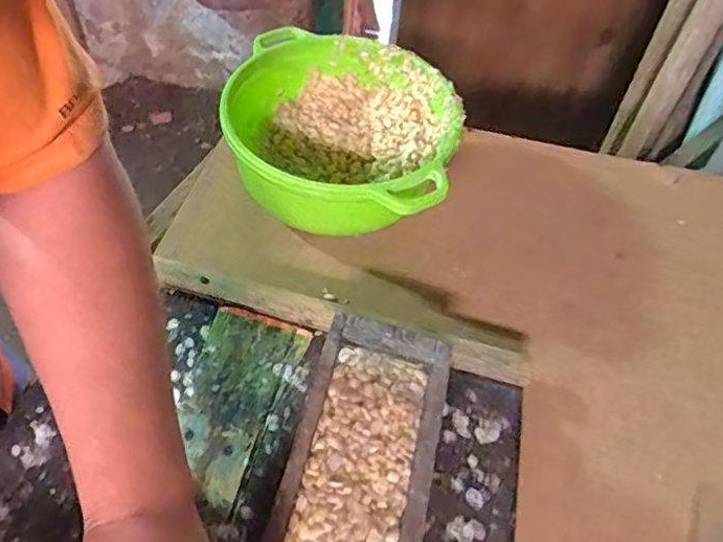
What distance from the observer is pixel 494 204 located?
620 millimetres

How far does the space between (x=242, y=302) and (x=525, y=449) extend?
0.23 m

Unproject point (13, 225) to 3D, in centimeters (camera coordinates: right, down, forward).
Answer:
(-18.4, -2.4, 29.5)

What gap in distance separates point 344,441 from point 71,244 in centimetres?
20.6

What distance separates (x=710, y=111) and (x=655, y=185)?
2.269ft

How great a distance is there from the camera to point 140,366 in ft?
0.99

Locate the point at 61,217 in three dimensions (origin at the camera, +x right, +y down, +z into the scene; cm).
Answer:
(-15.7, -2.8, 29.4)

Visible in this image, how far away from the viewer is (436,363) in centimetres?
43.6

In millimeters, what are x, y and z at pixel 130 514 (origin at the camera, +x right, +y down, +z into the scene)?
(-111, 117, 278)

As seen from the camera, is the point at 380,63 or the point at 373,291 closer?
the point at 373,291

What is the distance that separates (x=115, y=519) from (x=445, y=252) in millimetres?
375

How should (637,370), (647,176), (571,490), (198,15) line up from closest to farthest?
(571,490)
(637,370)
(647,176)
(198,15)

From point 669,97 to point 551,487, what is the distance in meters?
1.04

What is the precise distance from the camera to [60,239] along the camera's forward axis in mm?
293

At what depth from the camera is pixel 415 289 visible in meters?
0.55

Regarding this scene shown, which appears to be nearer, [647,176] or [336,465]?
[336,465]

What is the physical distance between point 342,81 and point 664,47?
0.97 meters

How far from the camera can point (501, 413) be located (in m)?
0.46

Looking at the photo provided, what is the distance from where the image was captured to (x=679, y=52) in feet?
4.01

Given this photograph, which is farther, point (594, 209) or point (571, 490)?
point (594, 209)

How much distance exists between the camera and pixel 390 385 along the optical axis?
418 millimetres

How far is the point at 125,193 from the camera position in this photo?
32.2 cm

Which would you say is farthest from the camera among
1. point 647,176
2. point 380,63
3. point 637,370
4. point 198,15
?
point 198,15
